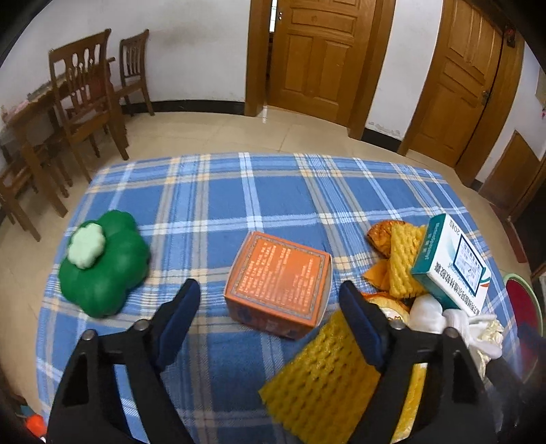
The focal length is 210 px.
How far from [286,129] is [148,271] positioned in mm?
1567

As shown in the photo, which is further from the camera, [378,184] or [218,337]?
[378,184]

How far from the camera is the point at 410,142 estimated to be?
4.508 feet

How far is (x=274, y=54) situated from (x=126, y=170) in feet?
6.021

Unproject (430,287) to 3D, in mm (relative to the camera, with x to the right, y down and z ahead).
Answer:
(107, 41, 105)

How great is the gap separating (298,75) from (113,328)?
6.470ft

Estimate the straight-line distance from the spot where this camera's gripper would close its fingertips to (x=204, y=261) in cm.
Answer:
5.7

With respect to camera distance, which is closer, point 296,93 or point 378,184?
point 378,184

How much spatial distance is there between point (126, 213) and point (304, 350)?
17.4cm

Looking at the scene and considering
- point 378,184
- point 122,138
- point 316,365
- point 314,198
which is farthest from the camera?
point 122,138

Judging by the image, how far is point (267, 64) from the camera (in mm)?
1457

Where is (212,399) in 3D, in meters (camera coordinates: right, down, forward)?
(-0.036, 0.107, 0.093)

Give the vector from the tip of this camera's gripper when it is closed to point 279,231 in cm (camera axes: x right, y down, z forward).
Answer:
(0.8, -3.0, 4.7)

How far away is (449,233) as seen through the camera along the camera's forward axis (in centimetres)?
10.6

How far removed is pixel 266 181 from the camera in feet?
0.714

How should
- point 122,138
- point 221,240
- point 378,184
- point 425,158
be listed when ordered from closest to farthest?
point 221,240, point 378,184, point 122,138, point 425,158

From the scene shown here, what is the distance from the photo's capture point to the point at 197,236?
0.168 meters

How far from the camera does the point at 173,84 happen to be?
144.1 cm

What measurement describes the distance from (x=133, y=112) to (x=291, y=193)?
94.50 inches

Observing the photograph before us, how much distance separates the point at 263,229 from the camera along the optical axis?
0.585ft

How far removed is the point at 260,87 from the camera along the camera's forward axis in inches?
58.67

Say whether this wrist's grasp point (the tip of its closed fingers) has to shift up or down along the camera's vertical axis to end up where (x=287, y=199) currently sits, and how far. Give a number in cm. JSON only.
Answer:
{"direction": "up", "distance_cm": 6.0}

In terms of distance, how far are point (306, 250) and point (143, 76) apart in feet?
7.012

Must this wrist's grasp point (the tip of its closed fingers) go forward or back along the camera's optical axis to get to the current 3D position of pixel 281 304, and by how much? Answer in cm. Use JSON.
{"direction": "back", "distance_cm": 3.5}

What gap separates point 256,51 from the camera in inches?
45.75

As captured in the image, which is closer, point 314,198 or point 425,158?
point 314,198

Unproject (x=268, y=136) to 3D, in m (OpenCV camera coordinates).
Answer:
(-0.014, -0.630, 1.393)
